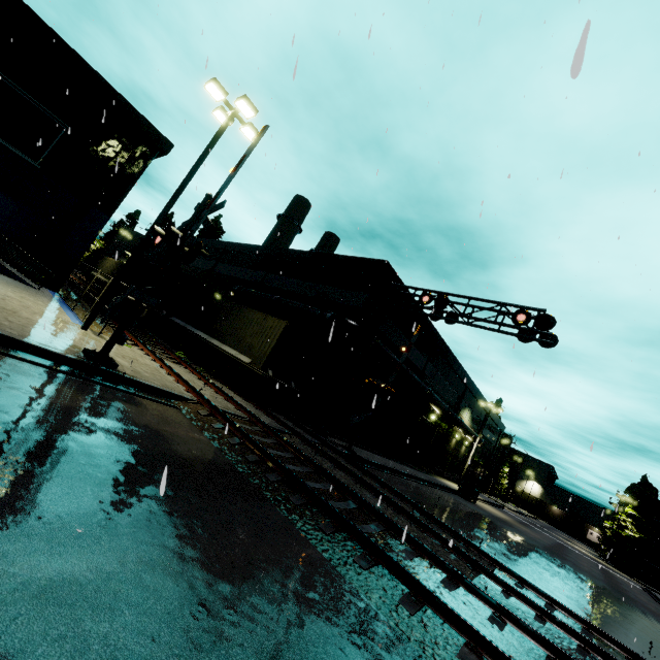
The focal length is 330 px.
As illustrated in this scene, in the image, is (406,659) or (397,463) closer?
(406,659)

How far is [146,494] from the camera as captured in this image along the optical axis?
423 cm

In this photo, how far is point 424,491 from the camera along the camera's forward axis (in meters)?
19.4

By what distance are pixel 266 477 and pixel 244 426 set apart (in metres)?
3.54

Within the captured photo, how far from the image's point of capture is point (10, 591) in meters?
2.26

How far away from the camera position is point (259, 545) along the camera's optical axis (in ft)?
14.6

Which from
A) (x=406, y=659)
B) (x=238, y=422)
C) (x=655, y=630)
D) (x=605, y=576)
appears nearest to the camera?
(x=406, y=659)

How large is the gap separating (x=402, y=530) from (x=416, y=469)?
23.3 metres

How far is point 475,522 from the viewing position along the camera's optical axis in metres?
18.1

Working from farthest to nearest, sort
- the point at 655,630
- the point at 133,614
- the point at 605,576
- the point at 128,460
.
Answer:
the point at 605,576 > the point at 655,630 > the point at 128,460 > the point at 133,614

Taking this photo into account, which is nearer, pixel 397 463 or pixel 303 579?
pixel 303 579

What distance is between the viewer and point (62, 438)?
4453 mm

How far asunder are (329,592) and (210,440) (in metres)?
4.24

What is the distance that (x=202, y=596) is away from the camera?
3.09 m

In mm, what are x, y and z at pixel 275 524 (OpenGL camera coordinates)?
(-870, -3125, -5305)

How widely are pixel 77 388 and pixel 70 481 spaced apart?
3.55 metres

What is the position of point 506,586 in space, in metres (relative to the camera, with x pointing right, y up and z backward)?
(4.18, -6.06, -7.81)

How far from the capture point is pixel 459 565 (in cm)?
806

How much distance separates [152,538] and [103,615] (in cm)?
108

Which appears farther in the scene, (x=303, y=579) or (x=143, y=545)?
(x=303, y=579)

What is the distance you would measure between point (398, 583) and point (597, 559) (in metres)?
64.7

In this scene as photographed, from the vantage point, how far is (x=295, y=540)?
511cm

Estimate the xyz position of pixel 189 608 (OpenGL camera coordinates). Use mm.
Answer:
(-1228, -2434, -2879)
